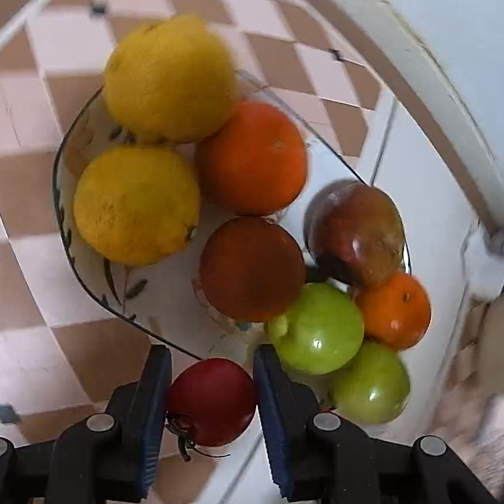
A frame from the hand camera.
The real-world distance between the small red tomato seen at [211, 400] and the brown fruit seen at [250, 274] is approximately 7.7 centimeters.
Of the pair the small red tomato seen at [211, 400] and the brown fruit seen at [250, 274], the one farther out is the brown fruit.
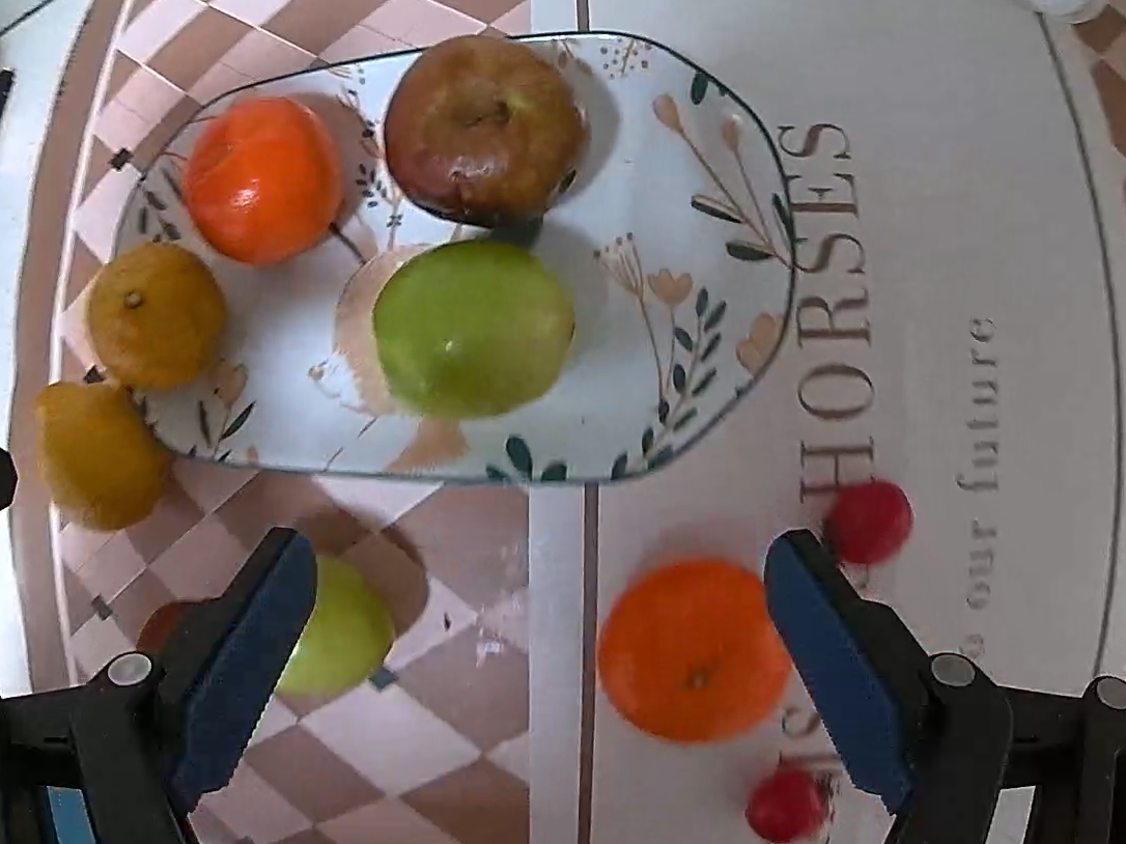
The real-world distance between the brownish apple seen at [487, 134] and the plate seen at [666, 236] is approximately 7.5 centimeters.
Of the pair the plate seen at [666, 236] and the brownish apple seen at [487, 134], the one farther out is the plate.
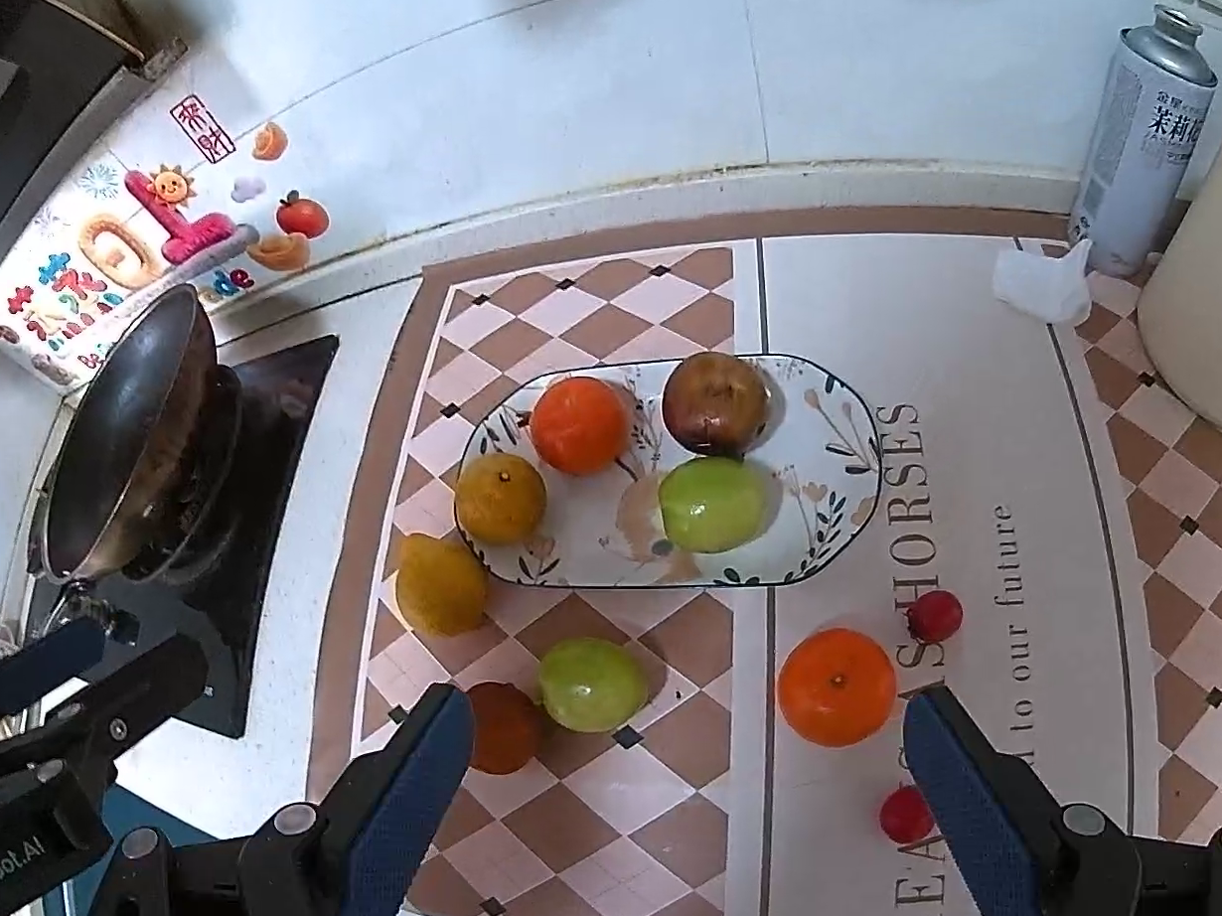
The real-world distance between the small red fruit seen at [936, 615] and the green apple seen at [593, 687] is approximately 19.0 centimeters.
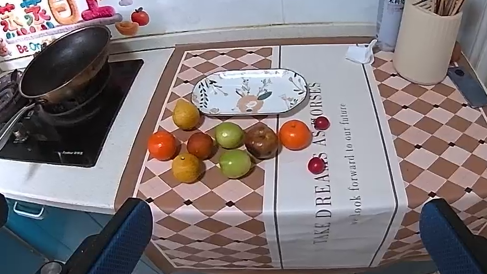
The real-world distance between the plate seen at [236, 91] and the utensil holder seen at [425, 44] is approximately 47.3 centimeters.
